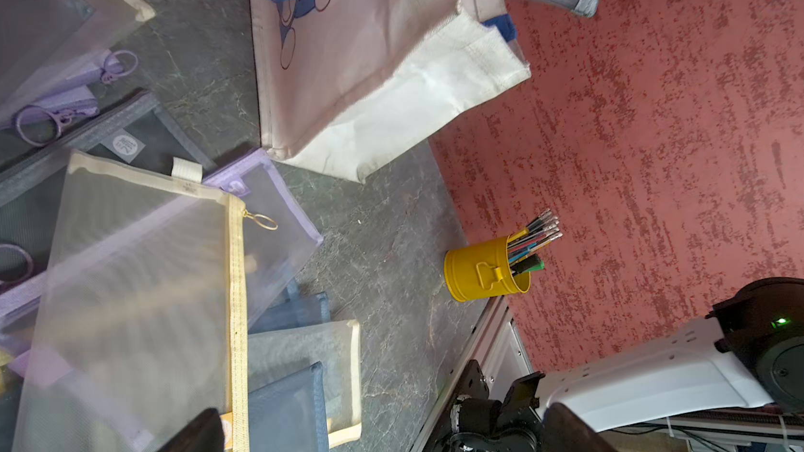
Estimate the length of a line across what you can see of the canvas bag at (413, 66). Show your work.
True span ~ 28.9 cm
Edge pixels: (256, 66), (528, 66)
Apparent span = 528 - 256 = 272 px
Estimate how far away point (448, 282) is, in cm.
56.6
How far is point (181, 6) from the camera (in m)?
0.318
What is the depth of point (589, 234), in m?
0.600
